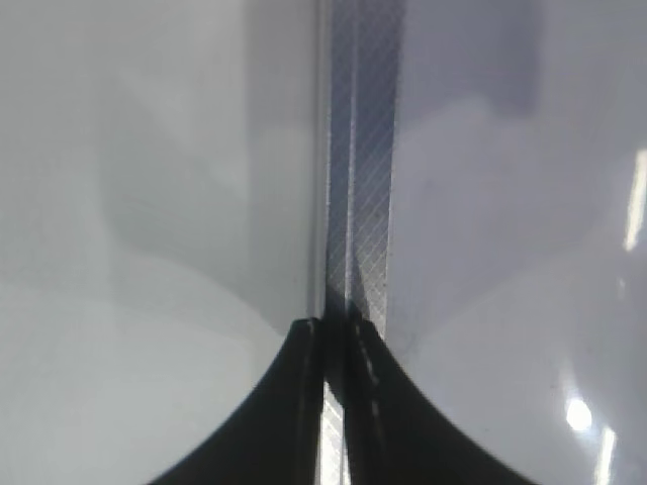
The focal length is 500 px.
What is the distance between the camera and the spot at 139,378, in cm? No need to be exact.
The camera is 13 centimetres from the spot at 139,378.
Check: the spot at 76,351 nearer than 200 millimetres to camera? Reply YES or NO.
YES
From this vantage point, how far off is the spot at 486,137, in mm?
About 129 millimetres.
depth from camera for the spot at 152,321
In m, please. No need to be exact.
Somewhere near 0.13 metres.
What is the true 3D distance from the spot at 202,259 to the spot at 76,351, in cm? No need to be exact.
4 centimetres or so.
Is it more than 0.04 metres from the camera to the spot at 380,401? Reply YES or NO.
YES
